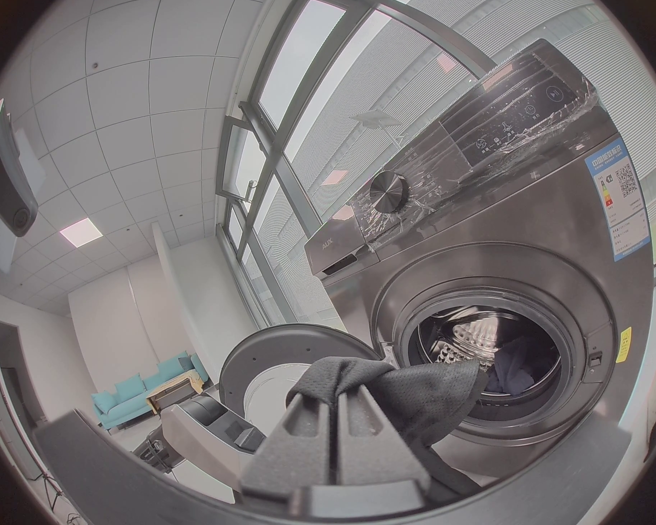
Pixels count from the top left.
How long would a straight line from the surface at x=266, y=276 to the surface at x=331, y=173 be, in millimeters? Best guess: 1968 mm.
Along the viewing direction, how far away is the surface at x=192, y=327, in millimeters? It's roughly 2452 mm from the lens.
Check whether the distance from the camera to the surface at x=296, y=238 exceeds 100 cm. Yes
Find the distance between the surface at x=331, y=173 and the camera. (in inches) Close to 53.2 in.
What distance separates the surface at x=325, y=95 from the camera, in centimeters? About 108.9 cm.
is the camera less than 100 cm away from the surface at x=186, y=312 No
